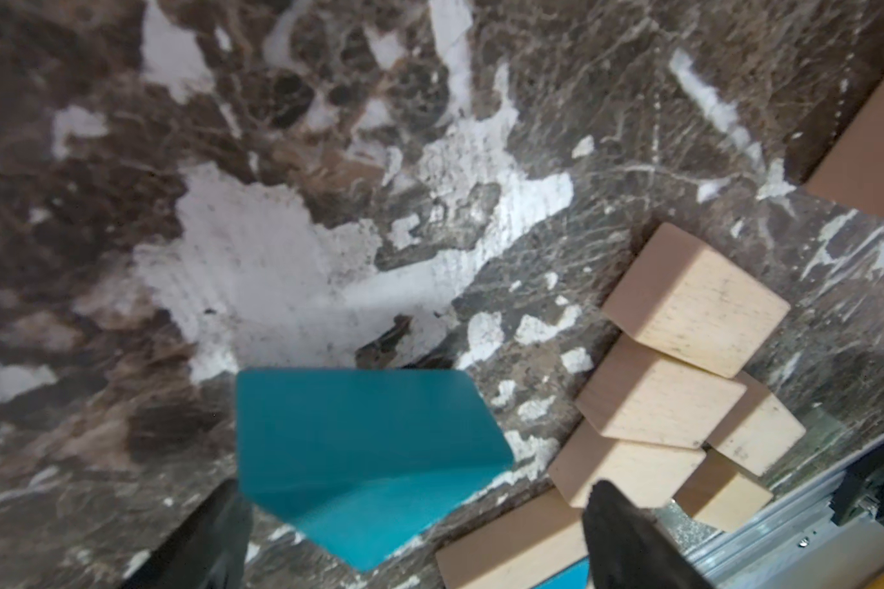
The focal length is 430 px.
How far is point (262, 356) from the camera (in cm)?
9.5
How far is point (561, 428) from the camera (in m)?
0.151
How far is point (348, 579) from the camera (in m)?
0.147
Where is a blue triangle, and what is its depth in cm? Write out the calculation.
Pixel: (367, 443)
Opposite edges: (237, 470), (509, 470)
Apparent size = 509 - 237 = 272 px
Real size ≈ 5.4 cm
Depth = focal length * real size / apparent size = 430 * 5.4 / 272 = 8.5 cm
